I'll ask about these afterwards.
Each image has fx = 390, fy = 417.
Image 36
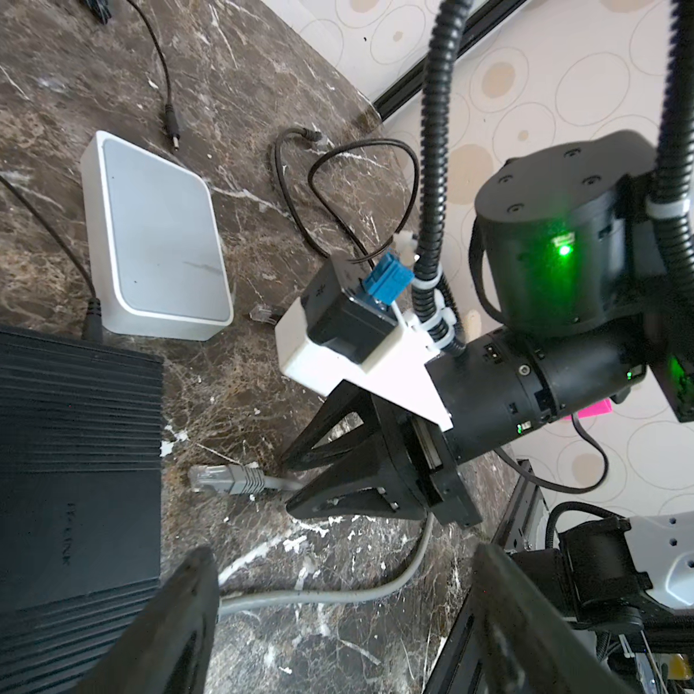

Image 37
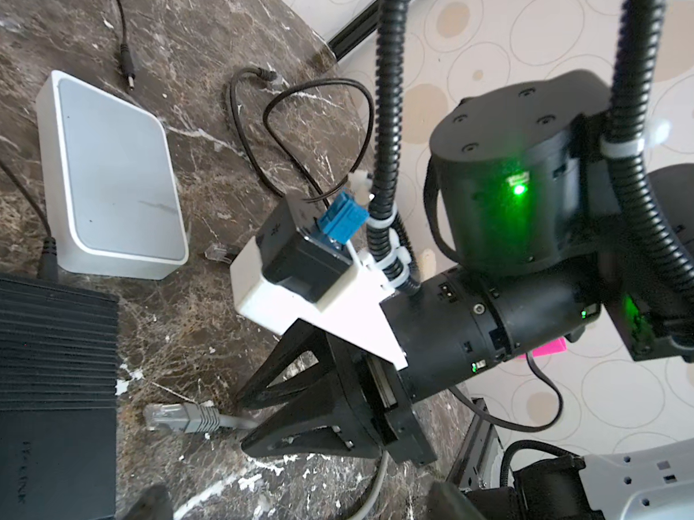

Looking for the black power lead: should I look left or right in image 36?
left
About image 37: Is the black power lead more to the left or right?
left
